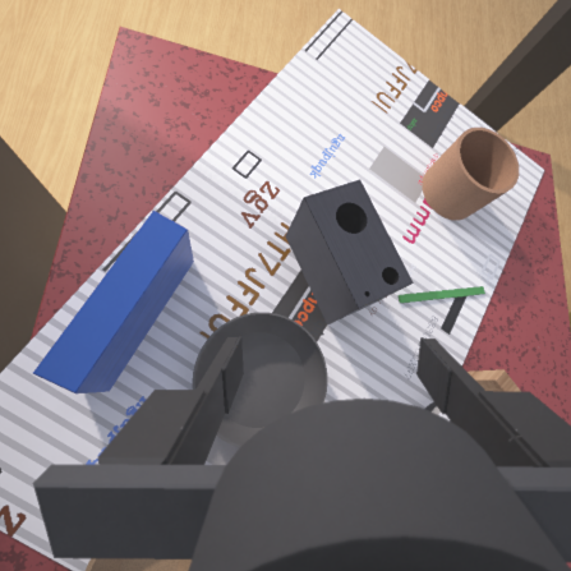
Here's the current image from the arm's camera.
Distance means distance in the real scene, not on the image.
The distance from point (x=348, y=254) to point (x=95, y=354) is 19.7 cm.
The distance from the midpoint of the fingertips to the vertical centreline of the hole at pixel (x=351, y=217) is 13.8 cm.
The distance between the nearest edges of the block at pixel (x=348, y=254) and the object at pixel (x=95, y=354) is 9.6 cm.
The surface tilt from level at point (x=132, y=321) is 89 degrees.
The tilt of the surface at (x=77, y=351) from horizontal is 0 degrees.
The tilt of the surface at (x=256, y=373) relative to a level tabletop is 0 degrees.
